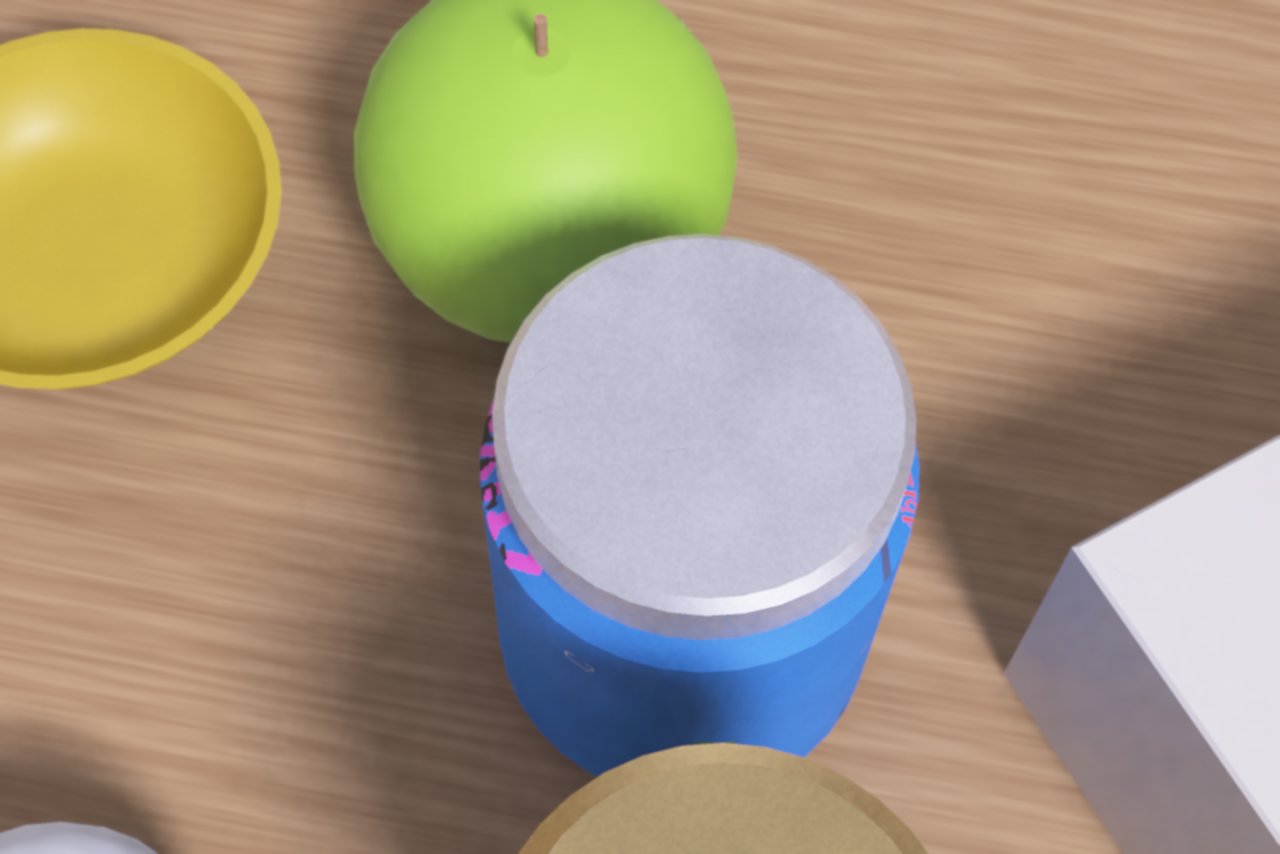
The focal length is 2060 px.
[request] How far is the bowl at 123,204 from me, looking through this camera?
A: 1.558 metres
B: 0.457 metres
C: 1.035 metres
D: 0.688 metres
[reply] B: 0.457 metres
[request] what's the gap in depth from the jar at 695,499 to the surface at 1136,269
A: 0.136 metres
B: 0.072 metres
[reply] A: 0.136 metres
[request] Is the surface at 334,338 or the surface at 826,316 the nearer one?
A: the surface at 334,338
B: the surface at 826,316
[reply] B: the surface at 826,316
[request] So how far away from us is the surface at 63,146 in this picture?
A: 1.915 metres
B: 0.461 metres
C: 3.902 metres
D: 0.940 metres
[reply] B: 0.461 metres
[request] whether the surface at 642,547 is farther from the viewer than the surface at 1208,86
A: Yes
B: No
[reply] B: No
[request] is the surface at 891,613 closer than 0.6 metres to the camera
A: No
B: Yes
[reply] B: Yes
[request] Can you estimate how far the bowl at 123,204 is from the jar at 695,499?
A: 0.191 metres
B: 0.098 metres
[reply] A: 0.191 metres
